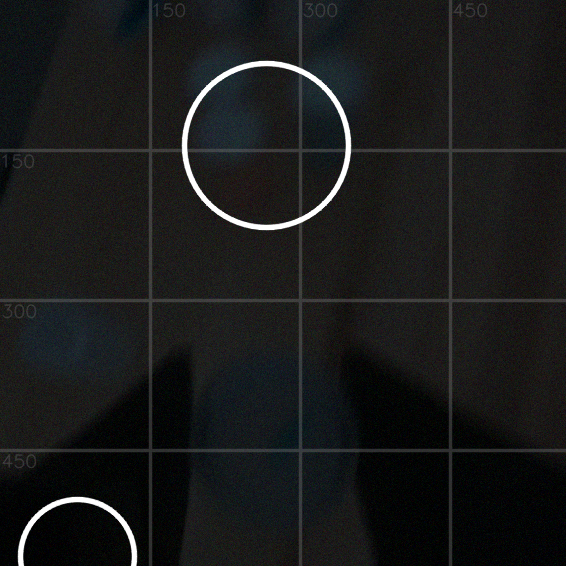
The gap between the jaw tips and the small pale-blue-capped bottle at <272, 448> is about 2 centimeters.
